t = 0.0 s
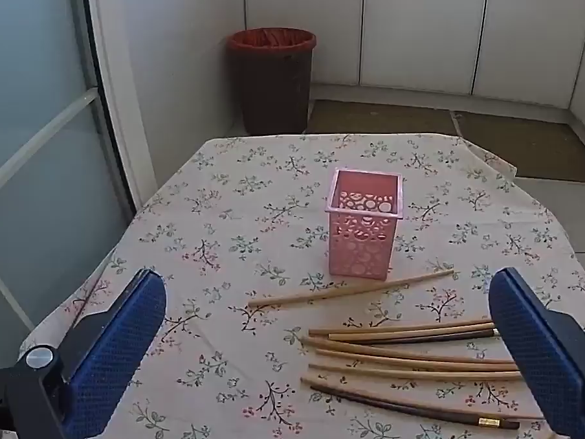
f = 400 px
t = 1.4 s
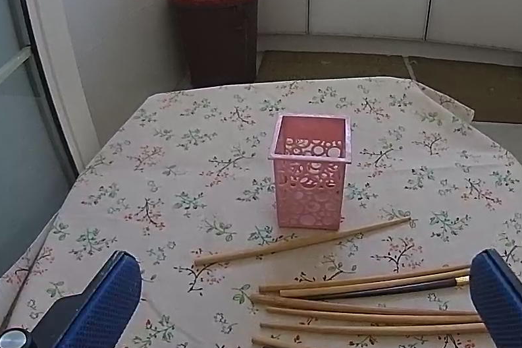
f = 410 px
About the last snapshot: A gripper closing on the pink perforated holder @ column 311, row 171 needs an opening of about 2.7in.
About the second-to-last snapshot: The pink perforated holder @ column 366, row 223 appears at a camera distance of 15.8in.
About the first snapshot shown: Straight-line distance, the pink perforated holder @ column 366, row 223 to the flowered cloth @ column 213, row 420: 9.7in.
